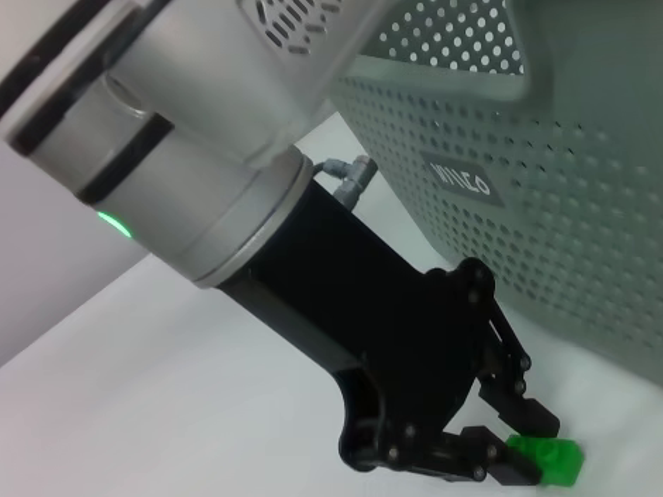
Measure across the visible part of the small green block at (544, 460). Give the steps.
Actual span ≈ 1.7 cm
Edge pixels: (542, 483), (546, 439)
Span in pixels = √((546 − 542)² + (483 − 439)²) = 44 px
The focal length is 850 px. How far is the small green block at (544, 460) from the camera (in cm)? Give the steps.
Depth = focal length × actual span ÷ span in pixels = 850 × 1.7 ÷ 44 = 32.8 cm
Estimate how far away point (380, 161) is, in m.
0.445
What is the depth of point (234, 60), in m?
0.206
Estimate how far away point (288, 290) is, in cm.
25.7
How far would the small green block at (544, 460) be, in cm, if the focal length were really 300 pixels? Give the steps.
Depth = focal length × actual span ÷ span in pixels = 300 × 1.7 ÷ 44 = 11.6 cm
